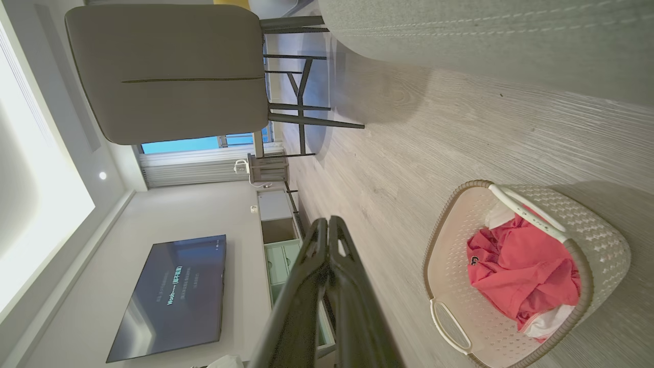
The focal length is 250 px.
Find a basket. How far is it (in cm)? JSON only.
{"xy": [491, 341], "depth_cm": 42.8}
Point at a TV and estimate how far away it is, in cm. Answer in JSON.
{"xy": [171, 321], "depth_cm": 178.9}
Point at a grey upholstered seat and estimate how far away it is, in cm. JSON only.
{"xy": [169, 58], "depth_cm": 74.9}
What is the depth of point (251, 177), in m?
3.48
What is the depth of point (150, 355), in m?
1.59
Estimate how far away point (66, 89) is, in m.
2.56
